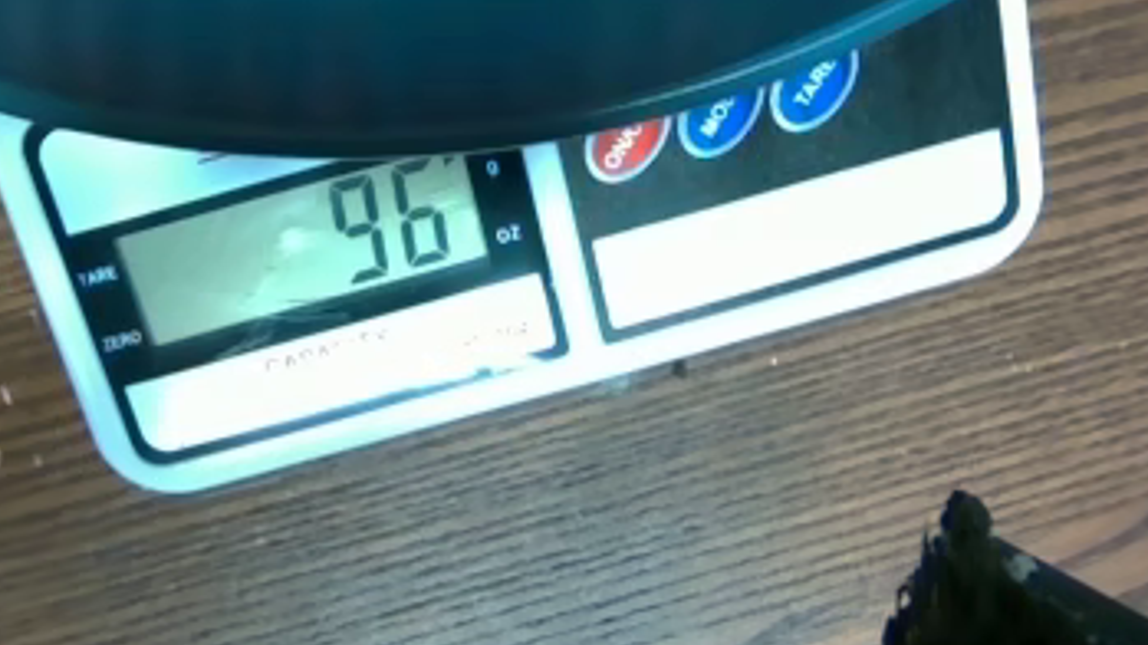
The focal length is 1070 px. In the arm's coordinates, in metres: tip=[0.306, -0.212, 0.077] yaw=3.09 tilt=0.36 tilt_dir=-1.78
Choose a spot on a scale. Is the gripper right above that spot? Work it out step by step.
Scale: at (307, 304)
Spot straight below the gripper: (392, 380)
Offset right in the image ≈ -0.013 m
Offset up in the image ≈ 0.012 m
Image right, in the arm's axes = (cos(yaw), sin(yaw)) = (cos(3.09), sin(3.09)) = (-0.999, 0.052)
Image up, in the arm's axes = (-sin(yaw), cos(yaw)) = (-0.052, -0.999)
Move = offset right × image right + offset up × image up = -0.013 × (-0.999, 0.052) + 0.012 × (-0.052, -0.999) = (0.012, -0.013) m
New position = tip + move = (0.306, -0.212) + (0.012, -0.013) = (0.318, -0.225) m
Length of the move = √(0.012² + (-0.013)²) = 0.018 m
Lined up (within 0.02 m)? 0.018 < 0.02, so yes
